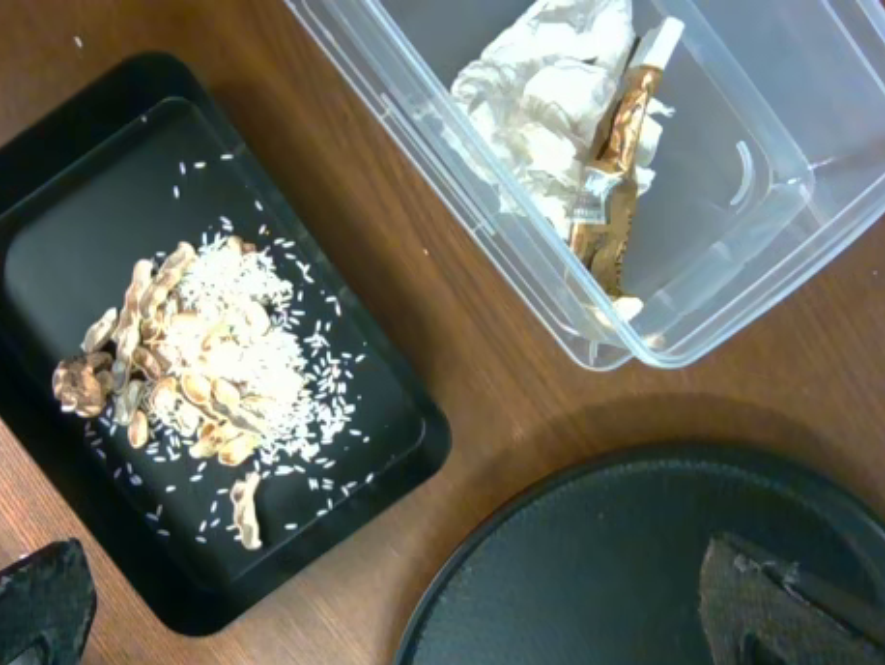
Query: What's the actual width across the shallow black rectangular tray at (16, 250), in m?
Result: 0.192 metres
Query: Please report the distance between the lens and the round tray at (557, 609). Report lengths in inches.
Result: 15.2 inches
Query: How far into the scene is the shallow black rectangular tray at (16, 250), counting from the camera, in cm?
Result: 35.8 centimetres
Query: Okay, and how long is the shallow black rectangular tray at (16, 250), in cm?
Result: 28.0 centimetres
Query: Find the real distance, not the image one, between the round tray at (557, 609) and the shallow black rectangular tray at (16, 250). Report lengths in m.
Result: 0.386 metres
